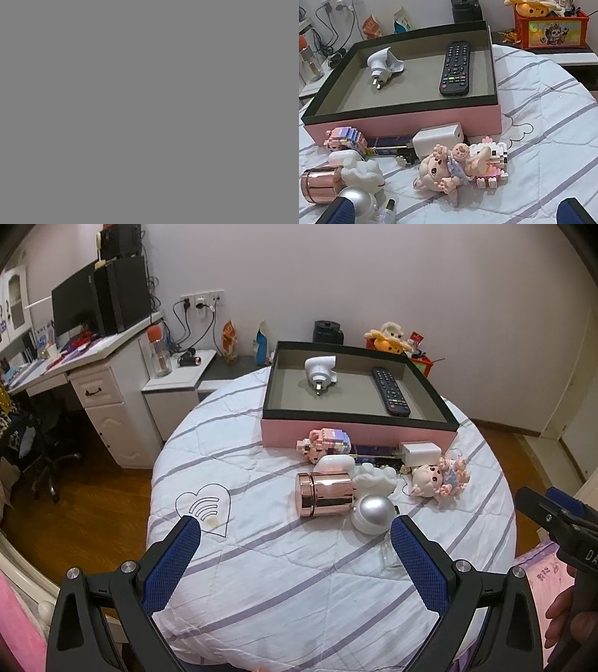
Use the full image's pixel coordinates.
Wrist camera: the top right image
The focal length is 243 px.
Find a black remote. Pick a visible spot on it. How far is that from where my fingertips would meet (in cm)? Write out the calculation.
Where the fingertips would meet: at (456, 198), depth ~ 12.9 cm
Black remote: at (456, 69), depth ~ 38.3 cm
Ahead = object depth - fingertip depth = 38.3 - 12.9 = 25.4 cm
Right of the fingertips ~ 0.3 cm
Down from the fingertips ~ -13.8 cm
Distance = sqrt(ahead**2 + right**2 + down**2) = sqrt(25.4**2 + 0.3**2 + (-13.8)**2) = 28.9 cm
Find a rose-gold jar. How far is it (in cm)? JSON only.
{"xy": [317, 184], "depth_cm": 24.4}
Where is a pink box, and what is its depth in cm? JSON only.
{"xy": [388, 123], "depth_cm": 29.7}
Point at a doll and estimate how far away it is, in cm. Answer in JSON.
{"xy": [444, 171], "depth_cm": 23.8}
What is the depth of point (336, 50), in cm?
129.3
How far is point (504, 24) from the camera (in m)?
1.18
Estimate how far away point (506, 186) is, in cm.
24.5
